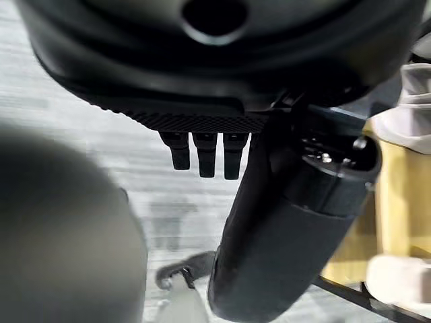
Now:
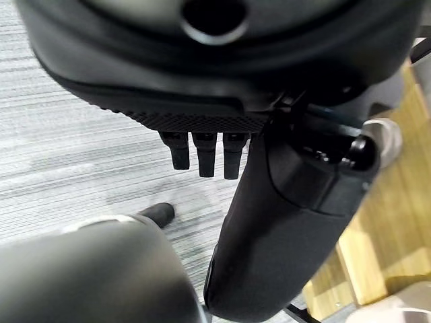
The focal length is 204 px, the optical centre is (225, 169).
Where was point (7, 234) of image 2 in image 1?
[78, 116]
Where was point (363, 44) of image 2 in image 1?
on the gripper
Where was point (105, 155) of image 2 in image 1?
hidden
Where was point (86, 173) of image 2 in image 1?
hidden
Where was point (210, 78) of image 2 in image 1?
on the gripper
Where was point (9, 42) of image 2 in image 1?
out of view
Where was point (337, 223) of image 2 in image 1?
on the gripper
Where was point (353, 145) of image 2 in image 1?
on the gripper
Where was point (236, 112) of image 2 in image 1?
on the gripper
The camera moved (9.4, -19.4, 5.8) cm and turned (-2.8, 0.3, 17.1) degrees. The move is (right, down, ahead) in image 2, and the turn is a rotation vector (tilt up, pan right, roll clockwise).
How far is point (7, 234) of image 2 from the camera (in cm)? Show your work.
Same point in image 1: (78, 116)
Lens distortion: small
With the camera's turn undone = (78, 116) rotated by (2.8, -0.3, -17.1) degrees = (64, 152)
Disparity in y = 152 - 234 = -82 px
Pixels from centre = 152 - 169 = -17 px
Depth = (focal length * move down - pixels from centre * move ahead) / disparity = (204 * (-19.4) - (-17) * 5.8) / (-82) = (-3957.6 - (-98.6)) / (-82) = -3859 / (-82) = 47.1 cm
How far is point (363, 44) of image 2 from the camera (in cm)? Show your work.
Same point in image 1: it moves with the camera, so can't triangulate
Depth by eye ~ 4.4 cm
